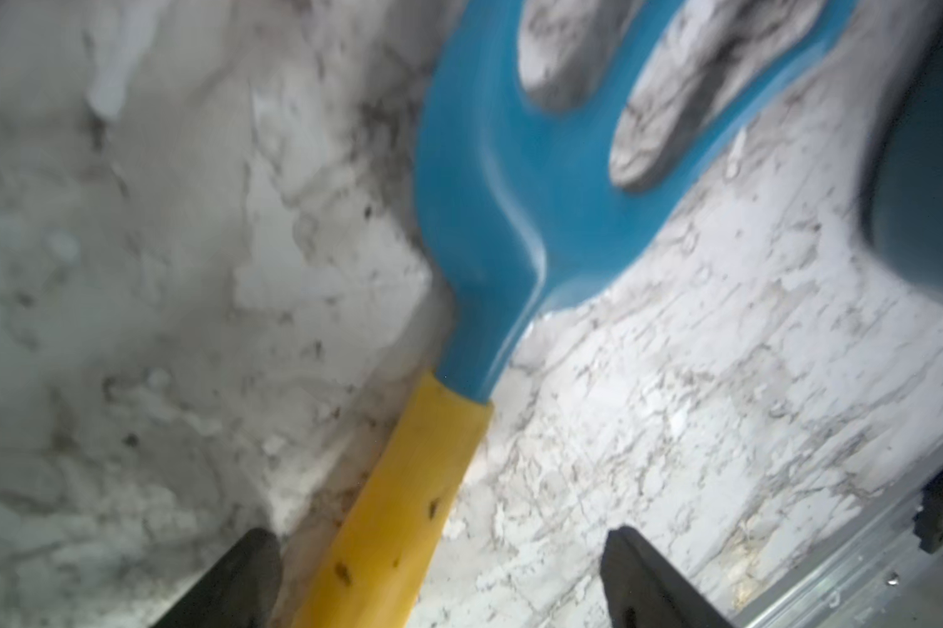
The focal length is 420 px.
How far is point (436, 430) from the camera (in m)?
0.080
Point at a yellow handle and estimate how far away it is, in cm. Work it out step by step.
Position in the image: (352, 616)
Endpoints: (343, 523), (429, 563)
Size in the image = sqrt((429 - 343)**2 + (563 - 523)**2) = 95 px
Physical size ~ 1.9 cm
Distance = focal length * physical size / size in the image = 420 * 1.9 / 95 = 8.4 cm
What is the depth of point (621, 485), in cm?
13.7
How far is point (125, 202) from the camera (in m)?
0.064
